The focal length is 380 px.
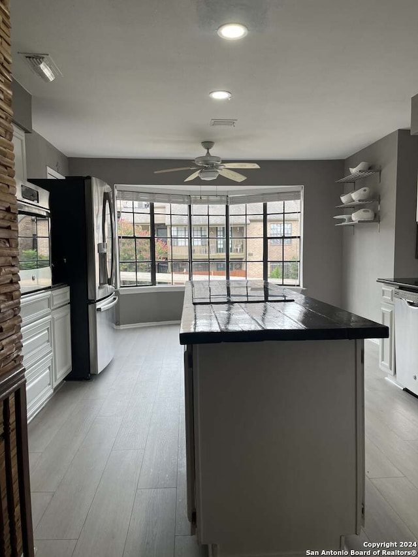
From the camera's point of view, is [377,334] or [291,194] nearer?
[377,334]

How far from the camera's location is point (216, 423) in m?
1.47

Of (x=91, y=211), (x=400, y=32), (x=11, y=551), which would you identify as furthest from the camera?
(x=91, y=211)

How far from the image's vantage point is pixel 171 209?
20.9 ft

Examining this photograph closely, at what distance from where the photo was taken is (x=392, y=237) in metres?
4.47

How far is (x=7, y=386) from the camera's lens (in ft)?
3.92

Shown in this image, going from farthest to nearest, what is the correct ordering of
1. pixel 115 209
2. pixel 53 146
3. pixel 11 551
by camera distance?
pixel 115 209 → pixel 53 146 → pixel 11 551

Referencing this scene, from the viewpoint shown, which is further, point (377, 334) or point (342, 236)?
point (342, 236)

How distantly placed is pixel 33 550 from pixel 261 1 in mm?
2722

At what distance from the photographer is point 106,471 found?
83.0 inches

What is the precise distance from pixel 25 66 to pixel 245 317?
253 centimetres

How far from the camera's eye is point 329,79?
3.04m

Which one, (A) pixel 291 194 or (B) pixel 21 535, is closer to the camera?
(B) pixel 21 535

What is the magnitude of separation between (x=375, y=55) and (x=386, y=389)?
2.63m

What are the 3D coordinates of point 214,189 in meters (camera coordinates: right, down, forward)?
(0.09, -1.48, 6.28)

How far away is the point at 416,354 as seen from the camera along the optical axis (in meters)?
2.98

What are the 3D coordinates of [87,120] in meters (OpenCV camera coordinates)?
(-1.26, -1.64, 3.95)

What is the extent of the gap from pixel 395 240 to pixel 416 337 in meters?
1.80

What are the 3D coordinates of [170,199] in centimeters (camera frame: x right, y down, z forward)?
(-63, -130, 627)

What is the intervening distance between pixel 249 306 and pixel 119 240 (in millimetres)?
4358

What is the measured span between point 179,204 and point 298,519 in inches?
213

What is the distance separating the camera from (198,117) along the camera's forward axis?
12.8 ft

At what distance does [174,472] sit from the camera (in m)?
2.10
